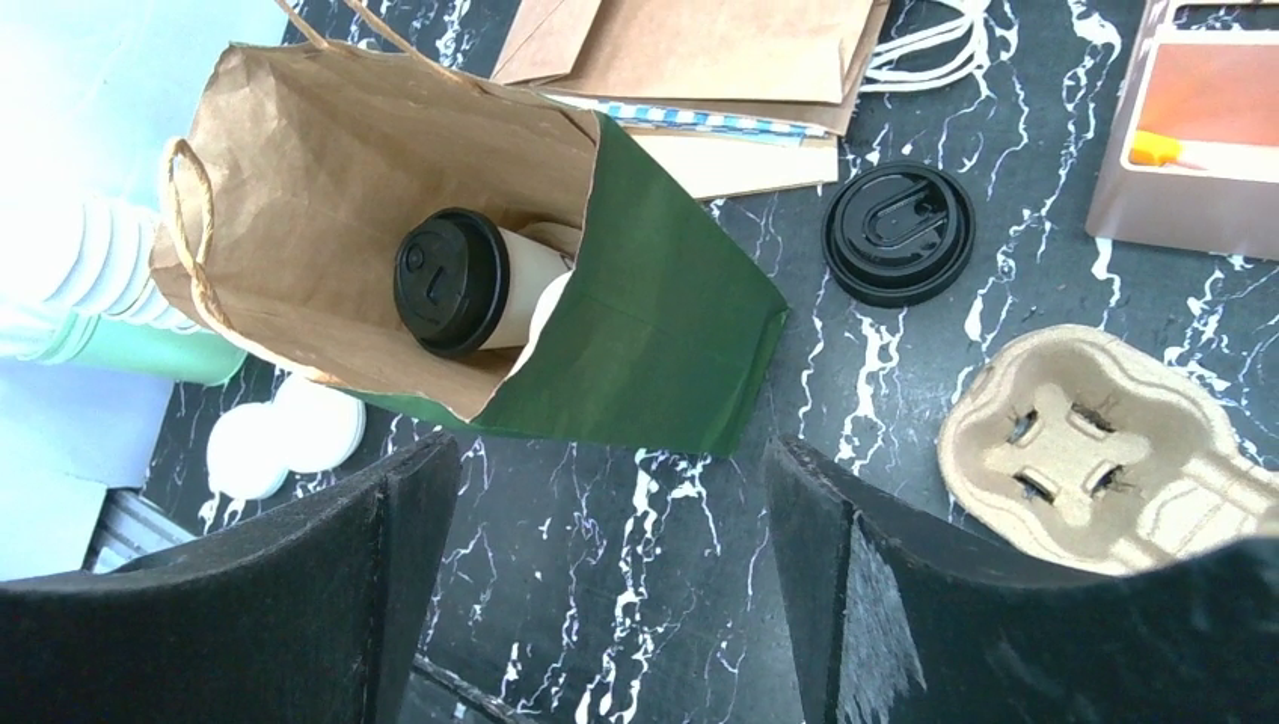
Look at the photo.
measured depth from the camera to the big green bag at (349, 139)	13.9 inches
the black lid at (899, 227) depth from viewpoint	15.4 inches
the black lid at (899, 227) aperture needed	3.4 inches
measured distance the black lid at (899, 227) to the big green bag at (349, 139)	12.6 inches
